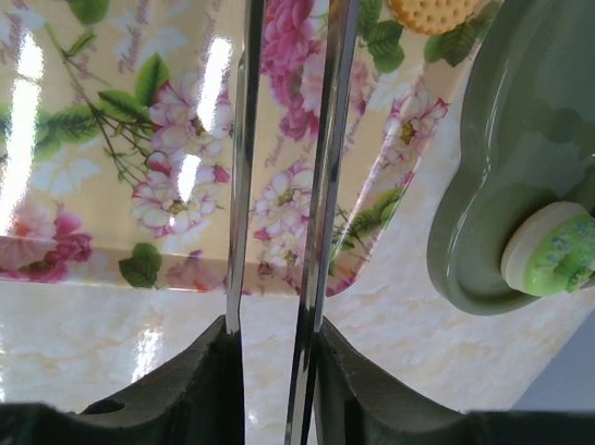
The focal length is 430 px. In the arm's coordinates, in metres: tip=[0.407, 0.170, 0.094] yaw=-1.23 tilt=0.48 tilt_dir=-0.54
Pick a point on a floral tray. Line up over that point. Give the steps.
Floral tray: at (83, 122)
Where the gripper would land: (218, 230)
Offset right in the image ≈ -0.048 m
Offset up in the image ≈ 0.055 m
Image right, in the arm's axes = (cos(yaw), sin(yaw)) = (cos(-1.23), sin(-1.23)) = (0.334, -0.942)
Image up, in the arm's axes = (-sin(yaw), cos(yaw)) = (0.942, 0.334)
Move = offset right × image right + offset up × image up = -0.048 × (0.334, -0.942) + 0.055 × (0.942, 0.334) = (0.036, 0.064) m
Target = tip + move = (0.407, 0.170) + (0.036, 0.064) = (0.443, 0.234) m
Length of the move = √(0.036² + 0.064²) = 0.073 m
Lined up before moving (within 0.02 m)? 0.073 ≥ 0.02, so no
